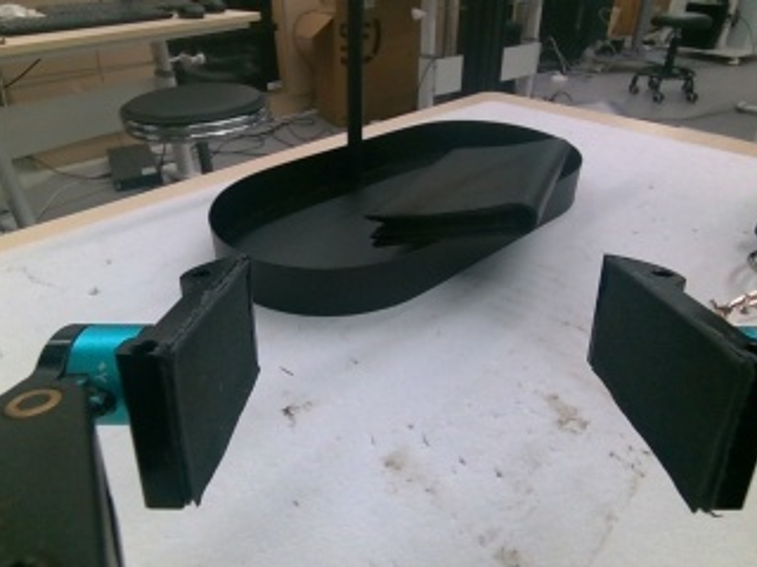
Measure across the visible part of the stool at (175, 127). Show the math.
Physical size ≈ 24.0 cm
Edge pixels: (126, 127), (247, 127)
Size in the image = 247 - 126 = 121 px
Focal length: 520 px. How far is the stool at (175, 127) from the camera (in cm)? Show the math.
Distance from the camera = focal length × physical size / size in the image = 520 × 24.0 / 121 = 103.1 cm
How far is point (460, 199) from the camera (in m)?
0.29
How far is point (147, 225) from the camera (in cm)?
36.7
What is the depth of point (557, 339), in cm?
25.6
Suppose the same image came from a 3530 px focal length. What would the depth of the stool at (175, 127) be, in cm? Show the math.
Distance from the camera = focal length × physical size / size in the image = 3530 × 24.0 / 121 = 700.2 cm
